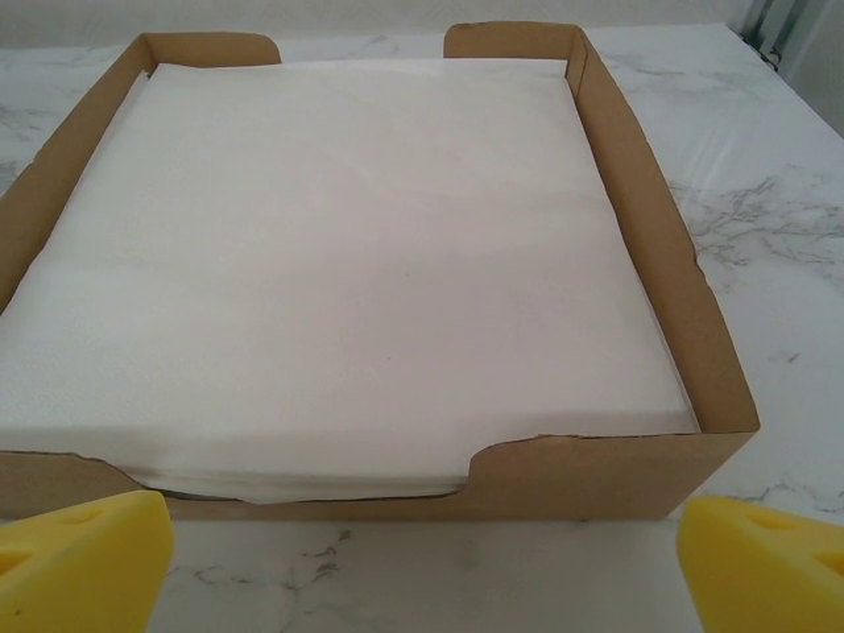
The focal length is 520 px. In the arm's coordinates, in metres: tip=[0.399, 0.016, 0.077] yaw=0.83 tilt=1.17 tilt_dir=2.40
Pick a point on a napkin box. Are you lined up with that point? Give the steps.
Napkin box: pixel (397, 482)
Where the gripper would land, going straight down: (428, 605)
Offset right in the image ~ -0.008 m
Offset up in the image ~ 0.022 m
Image right, in the arm's axes = (cos(yaw), sin(yaw)) = (cos(0.83), sin(0.83)) = (0.675, 0.738)
Image up, in the arm's axes = (-sin(yaw), cos(yaw)) = (-0.738, 0.675)
Move = offset right * image right + offset up * image up = -0.008 * (0.675, 0.738) + 0.022 * (-0.738, 0.675) = (-0.022, 0.009) m
New position = tip + move = (0.399, 0.016) + (-0.022, 0.009) = (0.377, 0.025) m
Length of the move = sqrt((-0.022)**2 + 0.009**2) = 0.024 m
Lined up (within 0.02 m)? 0.024 >= 0.02, so no
